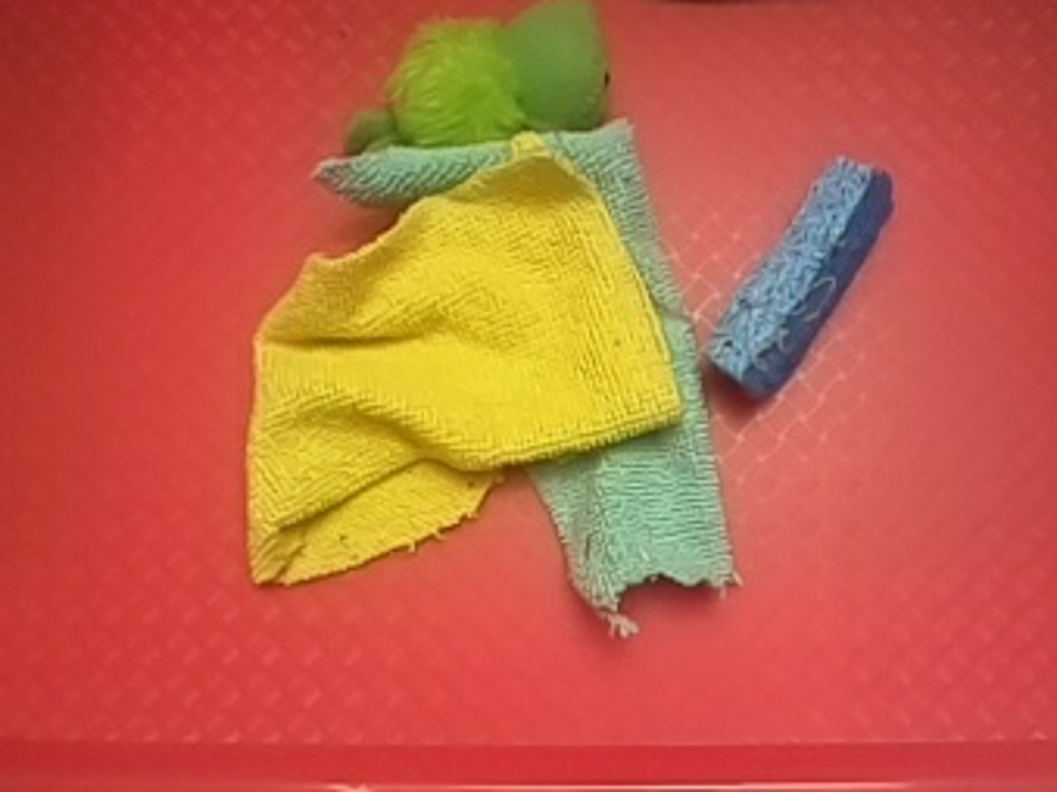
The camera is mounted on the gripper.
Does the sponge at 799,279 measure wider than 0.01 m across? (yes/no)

yes

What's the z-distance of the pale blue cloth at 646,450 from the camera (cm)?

The camera is 27.5 cm from the pale blue cloth at 646,450.

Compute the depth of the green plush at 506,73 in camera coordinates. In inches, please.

It's roughly 10.8 in from the lens.

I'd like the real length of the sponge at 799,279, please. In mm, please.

Best guess, 69 mm.

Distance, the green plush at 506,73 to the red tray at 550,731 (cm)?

That's roughly 17.8 cm.

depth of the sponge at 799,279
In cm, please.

It's about 26.8 cm away.

